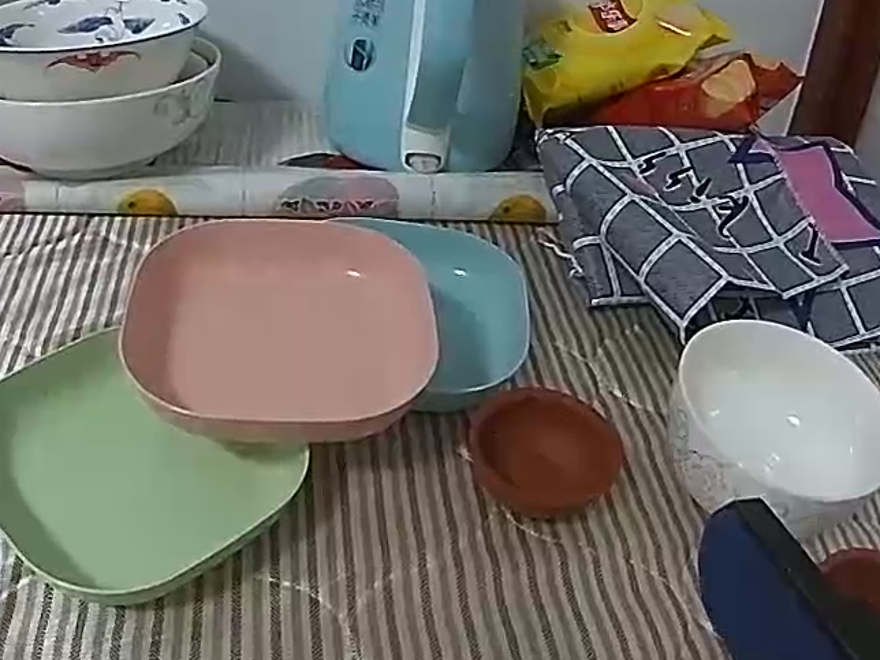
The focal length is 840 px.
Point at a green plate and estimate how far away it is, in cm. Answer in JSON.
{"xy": [110, 502], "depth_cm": 35.6}
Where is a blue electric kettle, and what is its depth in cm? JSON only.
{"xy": [429, 33], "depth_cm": 48.5}
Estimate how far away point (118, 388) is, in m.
0.401
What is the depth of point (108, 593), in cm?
29.0
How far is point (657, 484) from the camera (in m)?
0.391
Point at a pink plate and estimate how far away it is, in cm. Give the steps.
Location: (263, 330)
Endpoints: (122, 330), (435, 330)
Span in the image = 435 - 122 = 313 px
Physical span ≈ 14.4 cm
Depth = focal length · physical span / span in the image = 840 · 14.4 / 313 = 38.6 cm
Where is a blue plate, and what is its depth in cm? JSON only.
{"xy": [483, 310], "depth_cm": 48.0}
